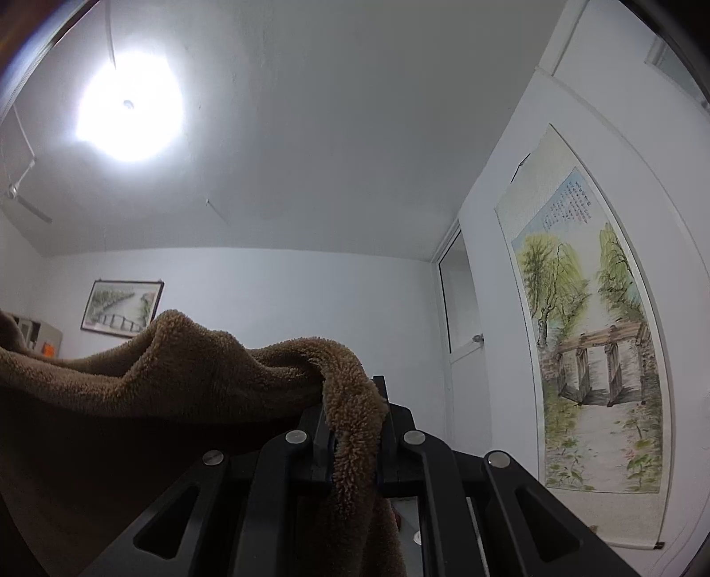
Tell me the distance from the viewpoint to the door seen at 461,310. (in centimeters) 228 centimetres
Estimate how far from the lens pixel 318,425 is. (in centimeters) 8 centimetres
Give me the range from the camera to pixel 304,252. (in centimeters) 264 centimetres
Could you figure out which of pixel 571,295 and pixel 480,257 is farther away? pixel 480,257
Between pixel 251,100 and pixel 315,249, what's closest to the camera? pixel 251,100
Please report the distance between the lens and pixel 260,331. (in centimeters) 225 centimetres
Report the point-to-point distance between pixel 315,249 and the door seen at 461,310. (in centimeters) 151 centimetres
